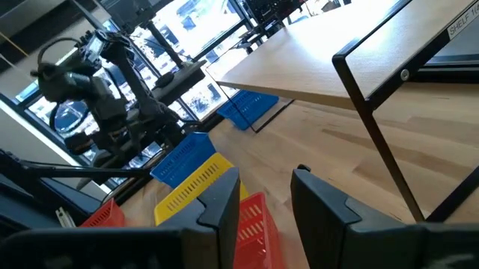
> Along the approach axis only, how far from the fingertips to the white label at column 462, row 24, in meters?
0.085 m
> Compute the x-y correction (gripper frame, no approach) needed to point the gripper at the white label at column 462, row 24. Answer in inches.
Right 5.5 in / up 2.7 in
